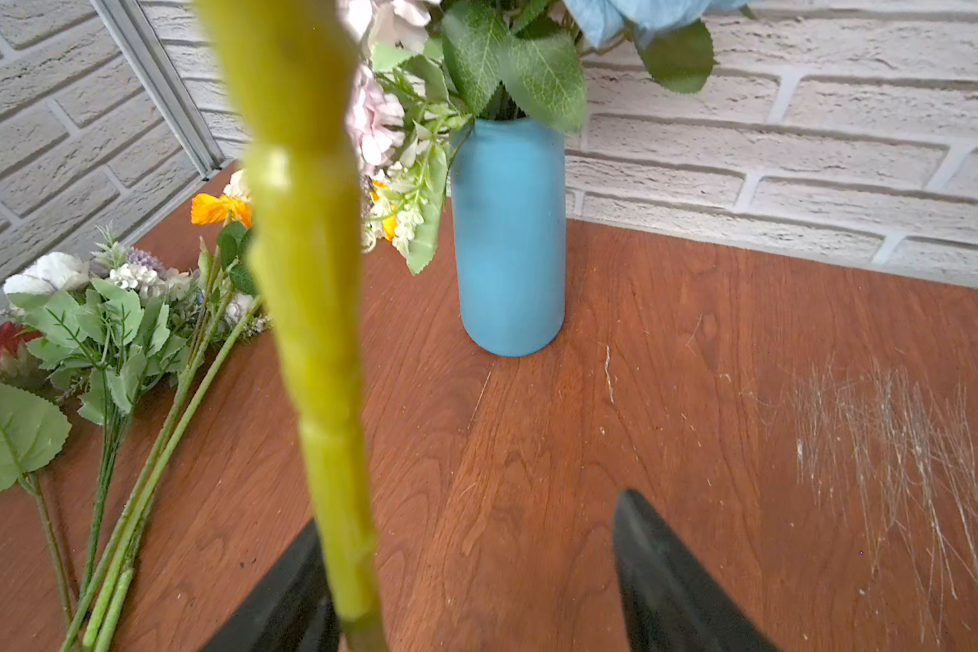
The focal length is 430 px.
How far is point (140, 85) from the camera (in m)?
0.62
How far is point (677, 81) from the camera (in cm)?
23.8
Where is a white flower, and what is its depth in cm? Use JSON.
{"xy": [59, 270], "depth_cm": 36.9}
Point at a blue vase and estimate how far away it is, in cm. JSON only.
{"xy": [509, 170], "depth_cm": 26.0}
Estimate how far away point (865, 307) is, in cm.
39.4
